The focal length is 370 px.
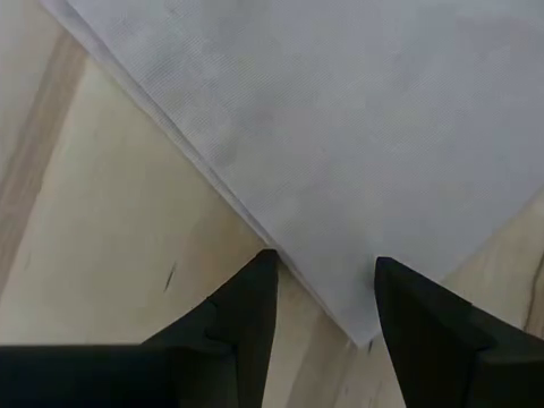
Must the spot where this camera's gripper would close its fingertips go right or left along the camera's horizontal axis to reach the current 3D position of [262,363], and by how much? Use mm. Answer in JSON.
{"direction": "left", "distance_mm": 19}

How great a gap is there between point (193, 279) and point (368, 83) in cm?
8.0

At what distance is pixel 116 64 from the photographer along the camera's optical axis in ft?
0.349

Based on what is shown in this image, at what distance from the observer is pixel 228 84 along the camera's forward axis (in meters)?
0.108

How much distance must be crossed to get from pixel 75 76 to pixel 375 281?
0.340 feet

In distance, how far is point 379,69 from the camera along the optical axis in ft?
0.364

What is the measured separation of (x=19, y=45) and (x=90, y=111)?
2.5 centimetres

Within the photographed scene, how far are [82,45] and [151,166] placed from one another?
1.51 inches

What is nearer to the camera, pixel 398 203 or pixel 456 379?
pixel 456 379

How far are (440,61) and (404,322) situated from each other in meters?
0.081

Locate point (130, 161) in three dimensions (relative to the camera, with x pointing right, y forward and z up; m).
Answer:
(-0.040, 0.108, 0.012)

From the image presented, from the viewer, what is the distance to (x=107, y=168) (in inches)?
4.23

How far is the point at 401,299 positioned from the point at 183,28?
9.5cm

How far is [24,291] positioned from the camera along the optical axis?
108mm

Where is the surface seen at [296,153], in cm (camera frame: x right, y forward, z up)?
(0.8, 11.1, 1.5)

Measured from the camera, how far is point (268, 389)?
11.3 centimetres

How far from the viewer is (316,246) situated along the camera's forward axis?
0.368ft

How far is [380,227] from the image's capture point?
113mm

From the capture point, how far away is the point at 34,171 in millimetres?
106

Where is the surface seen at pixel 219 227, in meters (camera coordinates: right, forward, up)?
(-0.015, 0.110, -0.007)

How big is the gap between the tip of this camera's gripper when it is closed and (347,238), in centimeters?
1.1

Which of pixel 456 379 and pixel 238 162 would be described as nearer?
pixel 456 379

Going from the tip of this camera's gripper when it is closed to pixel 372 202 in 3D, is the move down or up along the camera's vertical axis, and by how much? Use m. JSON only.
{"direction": "up", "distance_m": 0.019}

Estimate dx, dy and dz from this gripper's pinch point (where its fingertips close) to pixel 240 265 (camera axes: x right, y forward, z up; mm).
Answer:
(-26, 3, 0)

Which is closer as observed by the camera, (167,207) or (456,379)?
(456,379)
